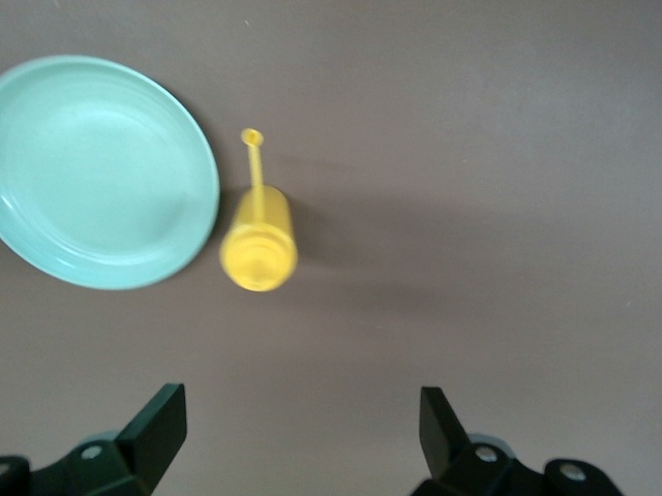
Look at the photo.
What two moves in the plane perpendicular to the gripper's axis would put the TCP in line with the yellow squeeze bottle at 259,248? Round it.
Left 4 cm / up 5 cm.
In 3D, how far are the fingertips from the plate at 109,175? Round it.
30 cm.
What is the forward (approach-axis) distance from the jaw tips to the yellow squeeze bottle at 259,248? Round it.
9 cm.
